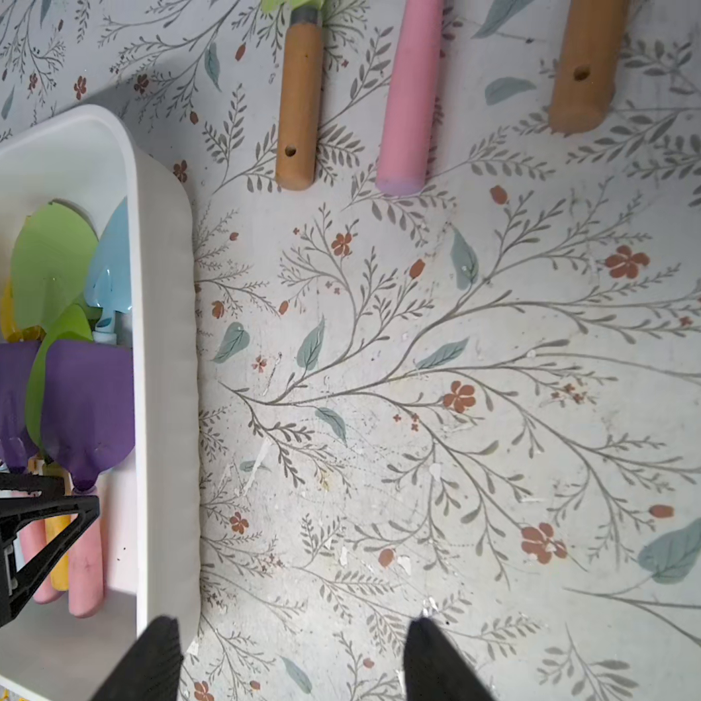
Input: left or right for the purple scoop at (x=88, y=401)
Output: Left, no doubt.
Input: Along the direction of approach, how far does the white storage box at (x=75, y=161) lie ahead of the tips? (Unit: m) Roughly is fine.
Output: 0.28 metres or so.
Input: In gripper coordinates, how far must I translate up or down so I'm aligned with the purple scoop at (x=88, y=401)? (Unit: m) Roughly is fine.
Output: For the arm to point straight at the purple scoop at (x=88, y=401), its up/down shift in gripper coordinates is 0.06 metres down.
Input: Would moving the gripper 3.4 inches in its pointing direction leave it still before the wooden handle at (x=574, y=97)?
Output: Yes
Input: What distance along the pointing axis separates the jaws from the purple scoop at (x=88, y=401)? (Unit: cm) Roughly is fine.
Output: Around 21 centimetres to go.
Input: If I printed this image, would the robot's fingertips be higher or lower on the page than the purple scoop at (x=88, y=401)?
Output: In the image, the robot's fingertips appear lower than the purple scoop at (x=88, y=401).
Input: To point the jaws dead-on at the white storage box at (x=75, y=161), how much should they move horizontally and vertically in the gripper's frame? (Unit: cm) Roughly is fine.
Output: The alignment correction needed for the white storage box at (x=75, y=161) in gripper coordinates is 16 centimetres left and 8 centimetres up.
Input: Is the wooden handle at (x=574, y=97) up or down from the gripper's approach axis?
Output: For pointing at the wooden handle at (x=574, y=97), the required vertical shift in the end effector's frame is up.
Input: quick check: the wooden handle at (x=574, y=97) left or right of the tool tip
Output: Right for the wooden handle at (x=574, y=97).
